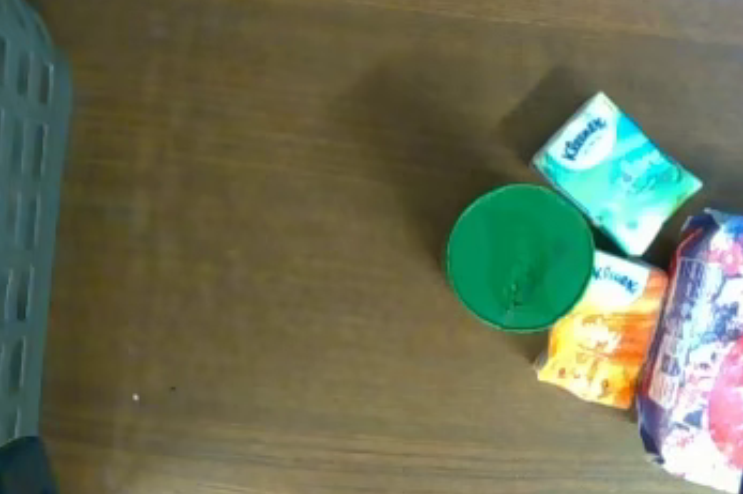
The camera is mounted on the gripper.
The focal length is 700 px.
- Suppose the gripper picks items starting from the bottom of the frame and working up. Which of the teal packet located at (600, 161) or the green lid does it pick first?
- The green lid
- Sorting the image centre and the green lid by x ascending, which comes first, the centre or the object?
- The centre
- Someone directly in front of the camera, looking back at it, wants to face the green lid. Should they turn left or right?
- Left
